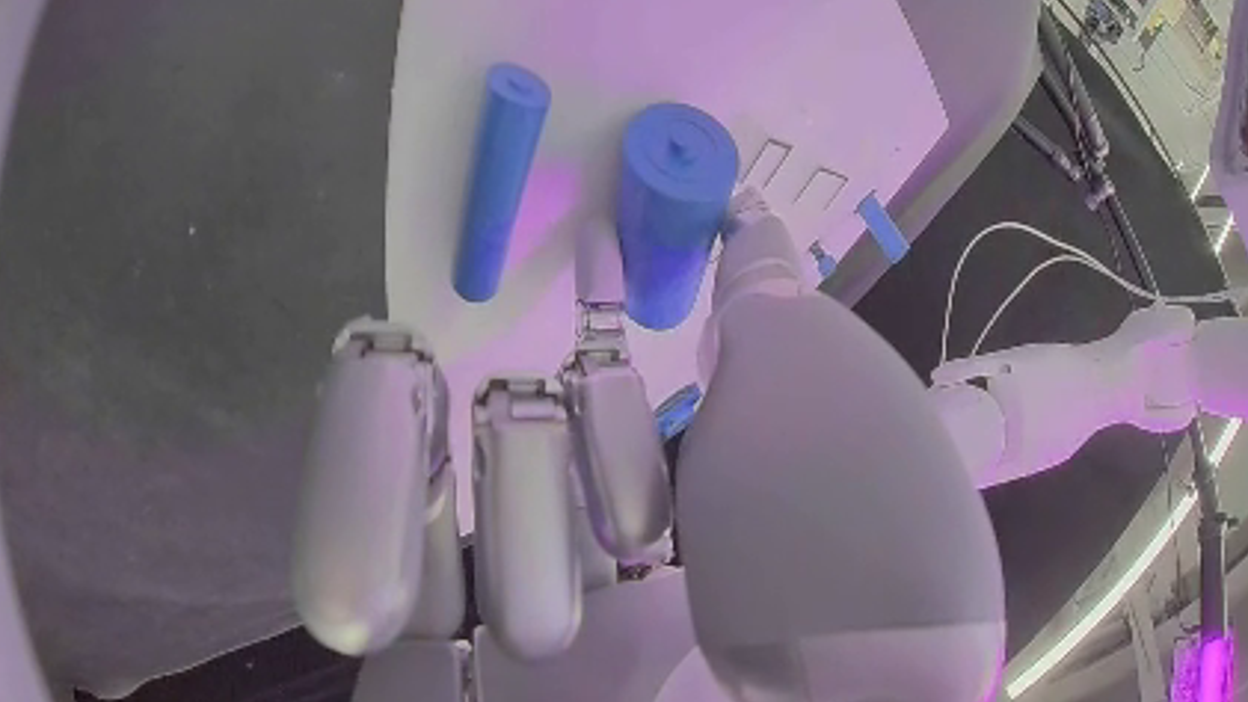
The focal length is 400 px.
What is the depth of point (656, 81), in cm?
10.2
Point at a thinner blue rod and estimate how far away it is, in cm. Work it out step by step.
Pixel: (502, 185)
Opposite edges: (466, 300), (523, 70)
Size in the image = √((523 − 466)² + (300 − 70)²) = 237 px
True size ≈ 4.9 cm
Depth = focal length × true size / size in the image = 400 × 4.9 / 237 = 8.3 cm
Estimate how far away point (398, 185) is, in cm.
7.7
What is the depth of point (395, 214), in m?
0.08
